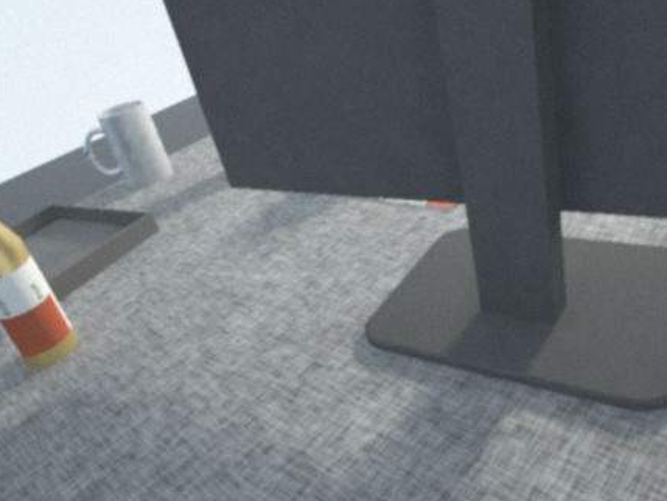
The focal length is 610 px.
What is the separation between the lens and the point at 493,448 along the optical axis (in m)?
0.354

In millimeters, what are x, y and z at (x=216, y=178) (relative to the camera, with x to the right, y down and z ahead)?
(-167, -104, 870)

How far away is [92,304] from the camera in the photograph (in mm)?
633

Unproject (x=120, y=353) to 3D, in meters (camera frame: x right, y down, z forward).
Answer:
(-0.189, 0.092, 0.539)

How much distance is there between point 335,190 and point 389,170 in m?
0.062

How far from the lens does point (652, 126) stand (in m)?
0.338

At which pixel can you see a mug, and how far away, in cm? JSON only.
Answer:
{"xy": [131, 145], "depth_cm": 88.0}

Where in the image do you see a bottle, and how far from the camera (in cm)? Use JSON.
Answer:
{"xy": [10, 285], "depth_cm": 51.1}

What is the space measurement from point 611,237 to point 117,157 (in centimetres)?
68.8

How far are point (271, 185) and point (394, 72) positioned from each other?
17.8 centimetres

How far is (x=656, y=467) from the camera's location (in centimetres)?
31.8

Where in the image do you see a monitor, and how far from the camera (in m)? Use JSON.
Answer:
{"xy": [548, 84], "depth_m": 0.349}

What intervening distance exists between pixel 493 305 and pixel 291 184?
0.204 metres

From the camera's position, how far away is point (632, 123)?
0.343 m

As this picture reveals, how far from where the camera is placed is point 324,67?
444mm

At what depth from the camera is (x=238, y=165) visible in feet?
1.829

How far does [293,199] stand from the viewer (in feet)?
2.417
